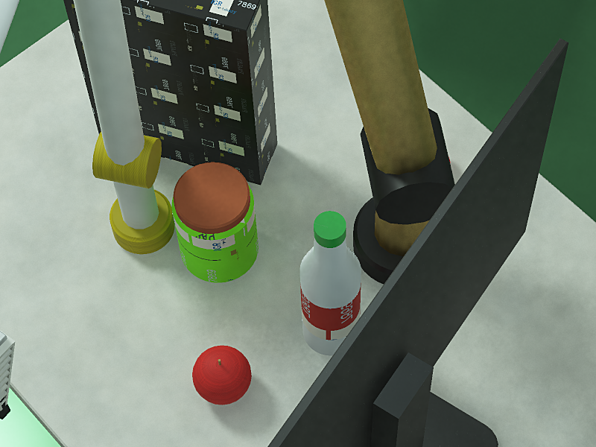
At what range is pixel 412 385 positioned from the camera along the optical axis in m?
1.251

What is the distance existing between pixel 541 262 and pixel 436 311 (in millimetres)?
357

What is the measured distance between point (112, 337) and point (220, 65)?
318 mm

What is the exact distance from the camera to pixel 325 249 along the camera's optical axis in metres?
1.394

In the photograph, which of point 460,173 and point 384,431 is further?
point 460,173

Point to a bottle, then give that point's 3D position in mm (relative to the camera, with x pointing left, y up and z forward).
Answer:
(329, 286), at (-30, -60, 1438)

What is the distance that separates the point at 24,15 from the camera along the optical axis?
2.843 metres

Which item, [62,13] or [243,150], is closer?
[243,150]

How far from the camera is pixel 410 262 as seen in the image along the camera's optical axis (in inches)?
43.73

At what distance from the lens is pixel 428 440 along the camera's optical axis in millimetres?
1512

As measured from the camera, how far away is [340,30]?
1231 mm

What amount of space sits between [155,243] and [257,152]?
14.7 centimetres

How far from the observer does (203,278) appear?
160.5 centimetres

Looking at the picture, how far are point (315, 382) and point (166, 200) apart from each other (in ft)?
1.955

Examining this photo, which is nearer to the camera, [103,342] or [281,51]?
[103,342]

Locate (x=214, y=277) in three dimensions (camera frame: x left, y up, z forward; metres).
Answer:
(0.089, -0.057, 1.596)

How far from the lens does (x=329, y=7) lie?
3.972 ft

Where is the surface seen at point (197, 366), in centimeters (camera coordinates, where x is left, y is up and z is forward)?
(10.2, -14.4, 151.8)
